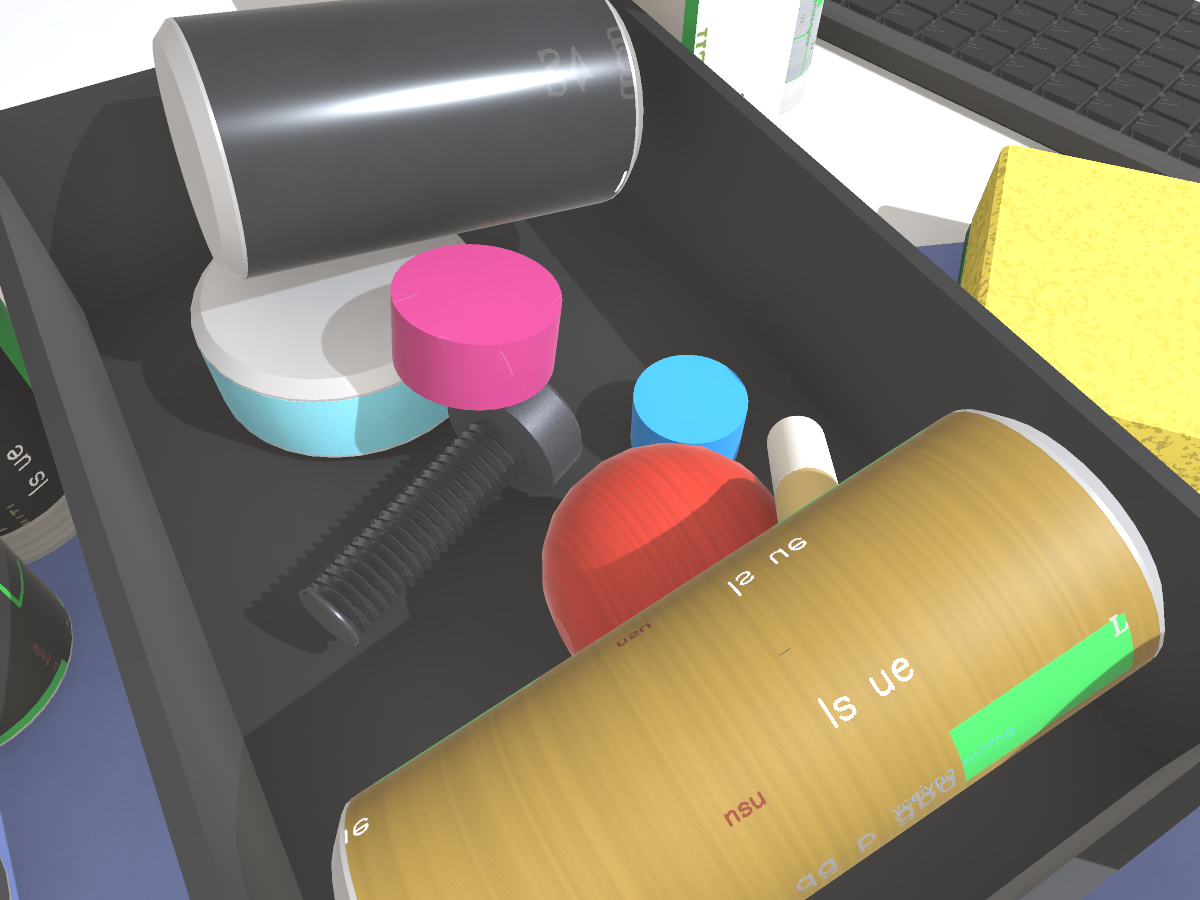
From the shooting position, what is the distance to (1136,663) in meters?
0.150

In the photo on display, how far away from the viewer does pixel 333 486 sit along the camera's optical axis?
278 millimetres

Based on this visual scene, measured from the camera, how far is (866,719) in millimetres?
137

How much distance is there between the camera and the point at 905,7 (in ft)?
1.360

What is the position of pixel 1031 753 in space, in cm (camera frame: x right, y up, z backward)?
(10.7, -7.5, -23.4)

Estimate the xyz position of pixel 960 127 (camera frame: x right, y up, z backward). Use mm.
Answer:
(151, 135, -393)

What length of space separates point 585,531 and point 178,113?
0.485ft

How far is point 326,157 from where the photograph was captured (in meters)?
0.231

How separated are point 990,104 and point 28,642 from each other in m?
0.389

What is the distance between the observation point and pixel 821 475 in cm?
20.3

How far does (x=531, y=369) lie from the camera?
0.242 meters

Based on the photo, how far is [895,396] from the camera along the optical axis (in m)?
0.261

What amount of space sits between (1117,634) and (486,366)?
0.148m

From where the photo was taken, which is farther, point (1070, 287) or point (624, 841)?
point (1070, 287)

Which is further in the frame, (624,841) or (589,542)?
(589,542)

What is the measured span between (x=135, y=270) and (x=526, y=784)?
0.836 feet

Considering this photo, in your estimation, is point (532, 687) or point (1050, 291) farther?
point (1050, 291)
